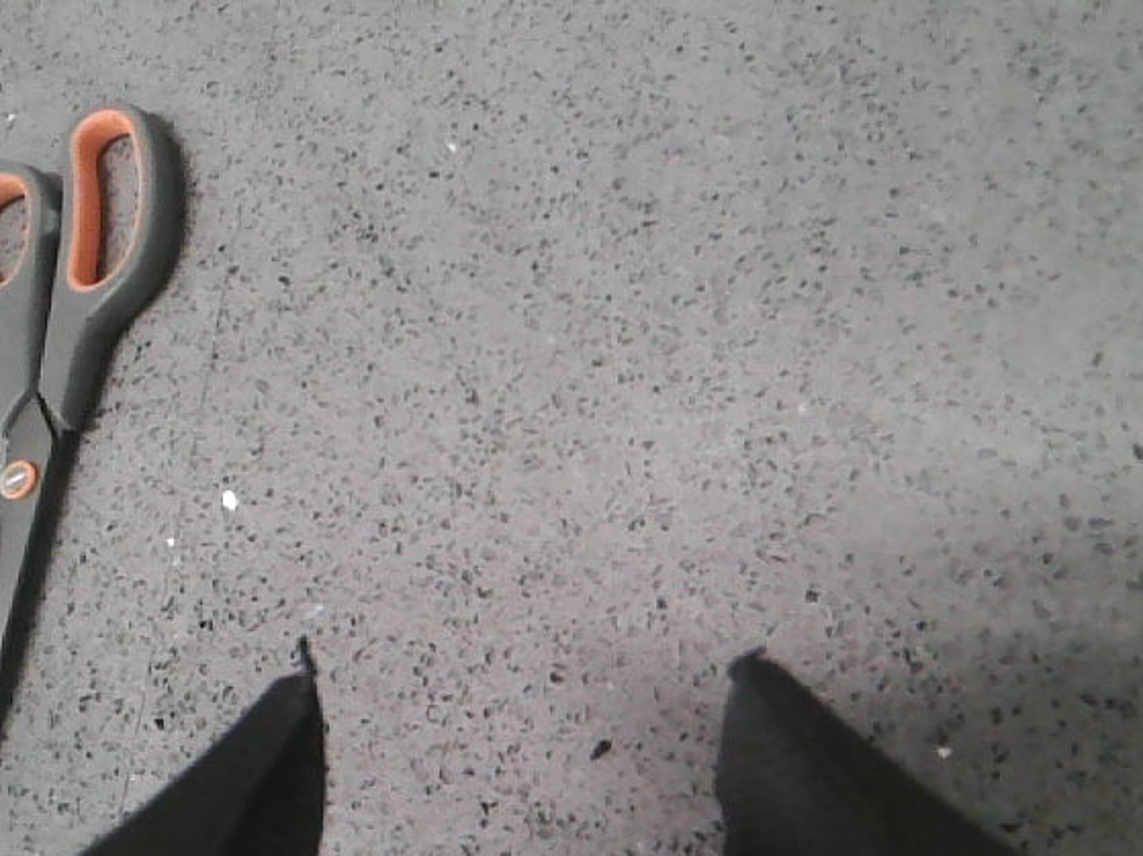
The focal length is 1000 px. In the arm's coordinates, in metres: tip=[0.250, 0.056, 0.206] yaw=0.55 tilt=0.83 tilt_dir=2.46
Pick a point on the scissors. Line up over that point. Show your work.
Scissors: at (62, 311)
Where the gripper would land: (698, 805)
Error right in the image ≈ -0.161 m
Error up in the image ≈ 0.139 m
Image right, in the arm's axes = (cos(yaw), sin(yaw)) = (cos(0.55), sin(0.55)) = (0.853, 0.523)
Image up, in the arm's axes = (-sin(yaw), cos(yaw)) = (-0.523, 0.853)
Move = error right × image right + error up × image up = -0.161 × (0.853, 0.523) + 0.139 × (-0.523, 0.853) = (-0.210, 0.034) m
Target = tip + move = (0.250, 0.056) + (-0.210, 0.034) = (0.040, 0.090) m
Length of the move = √((-0.210)² + 0.034²) = 0.213 m
Lined up to begin with (within 0.02 m)? 0.213 ≥ 0.02, so no
